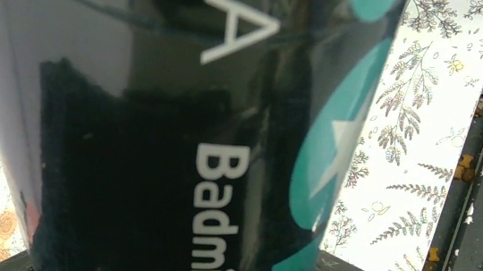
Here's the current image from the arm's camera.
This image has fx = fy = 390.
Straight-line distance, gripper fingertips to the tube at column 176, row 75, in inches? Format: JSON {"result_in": 4.2}
